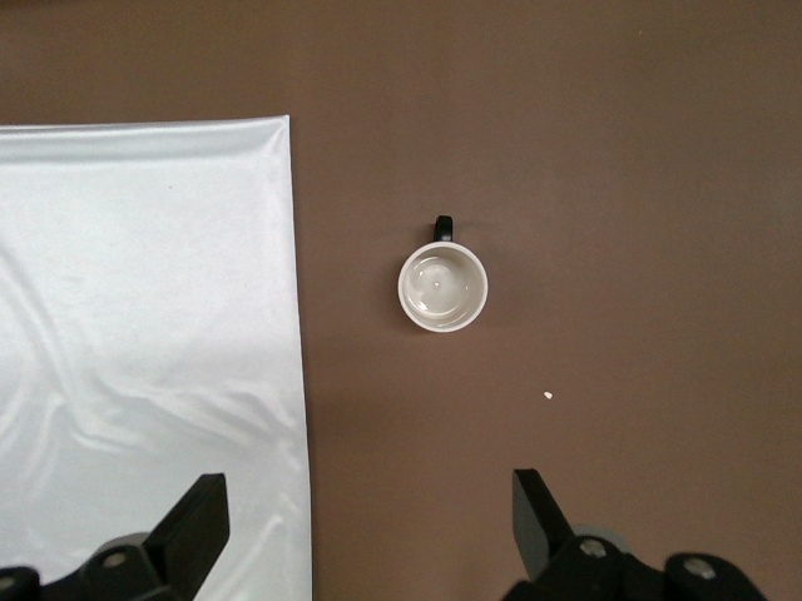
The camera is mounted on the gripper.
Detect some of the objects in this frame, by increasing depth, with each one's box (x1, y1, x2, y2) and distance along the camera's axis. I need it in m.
- white satin cloth: [0, 116, 312, 601]; 0.591 m
- white mug: [398, 215, 487, 333]; 0.591 m

